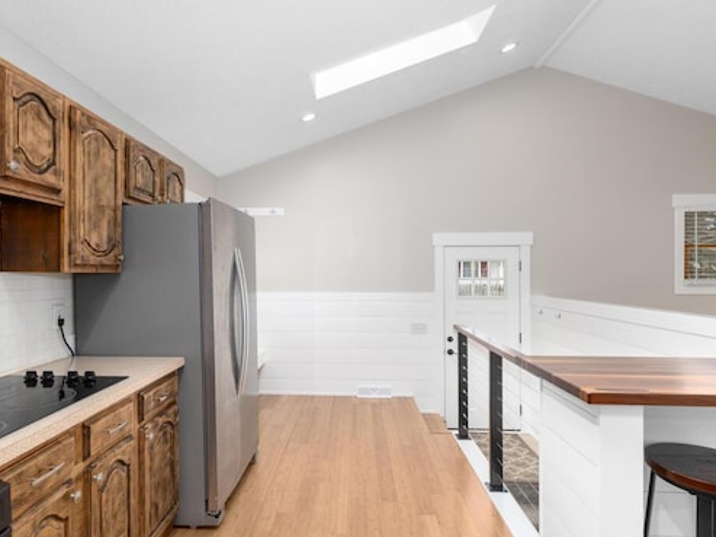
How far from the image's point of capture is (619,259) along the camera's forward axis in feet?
17.1

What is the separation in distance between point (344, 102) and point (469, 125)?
165 cm

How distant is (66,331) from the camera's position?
2.46 meters

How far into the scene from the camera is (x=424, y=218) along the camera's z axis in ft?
17.1

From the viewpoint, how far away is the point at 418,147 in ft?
17.1

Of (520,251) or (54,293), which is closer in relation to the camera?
(54,293)

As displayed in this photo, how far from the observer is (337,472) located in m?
3.24

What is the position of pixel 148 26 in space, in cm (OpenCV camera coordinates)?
(-106, -122, 231)

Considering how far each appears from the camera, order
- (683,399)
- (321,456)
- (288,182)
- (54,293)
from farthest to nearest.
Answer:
(288,182) → (321,456) → (54,293) → (683,399)

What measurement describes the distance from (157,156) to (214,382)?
4.99 ft

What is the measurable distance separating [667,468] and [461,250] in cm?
377

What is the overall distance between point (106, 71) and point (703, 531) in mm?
3438

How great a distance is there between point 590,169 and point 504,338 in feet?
6.75

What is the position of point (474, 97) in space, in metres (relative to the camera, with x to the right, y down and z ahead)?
(1.26, -1.87, 5.27)

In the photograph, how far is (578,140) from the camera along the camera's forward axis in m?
5.26

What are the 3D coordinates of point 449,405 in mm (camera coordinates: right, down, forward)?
(986, 1500, 5089)

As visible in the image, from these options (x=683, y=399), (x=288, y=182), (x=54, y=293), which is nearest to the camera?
(x=683, y=399)

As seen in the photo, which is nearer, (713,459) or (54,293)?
(713,459)

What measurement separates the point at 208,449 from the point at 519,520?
1.81 meters

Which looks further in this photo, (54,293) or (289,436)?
(289,436)

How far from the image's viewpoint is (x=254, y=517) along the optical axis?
2605 millimetres

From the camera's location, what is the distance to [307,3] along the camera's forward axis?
103 inches

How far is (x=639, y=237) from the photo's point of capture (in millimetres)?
5219
